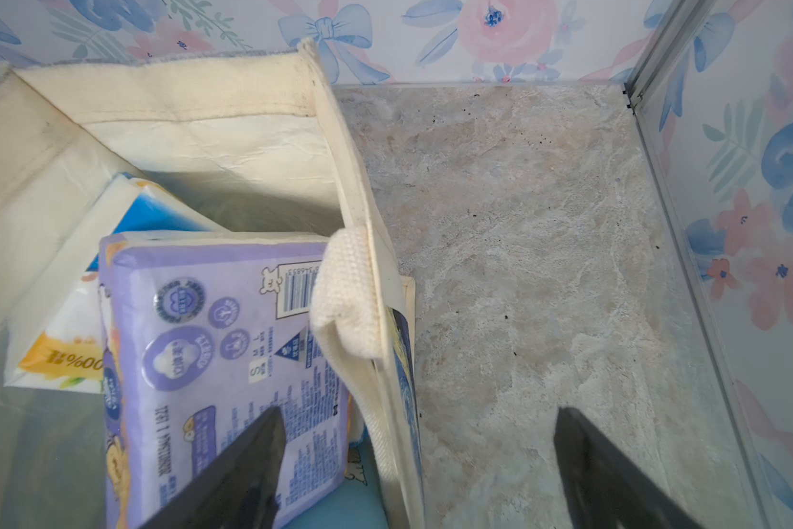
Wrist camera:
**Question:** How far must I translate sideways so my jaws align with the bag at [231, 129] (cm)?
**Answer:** 10.5 cm left

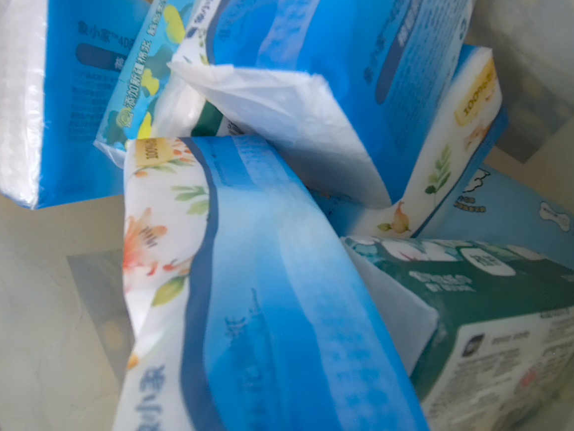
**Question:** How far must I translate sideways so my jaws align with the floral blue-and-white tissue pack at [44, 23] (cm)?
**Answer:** 9.0 cm left

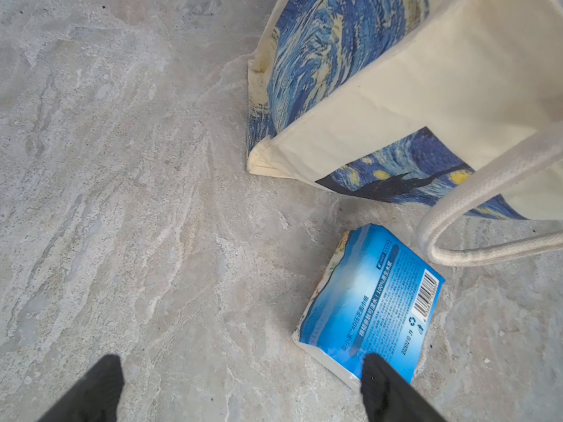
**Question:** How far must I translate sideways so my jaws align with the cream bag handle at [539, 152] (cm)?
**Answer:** 12.0 cm right

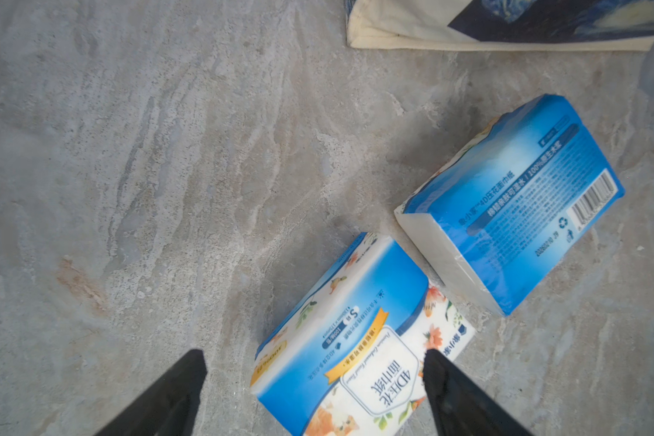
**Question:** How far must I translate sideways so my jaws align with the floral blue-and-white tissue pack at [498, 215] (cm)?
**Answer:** 12.6 cm right

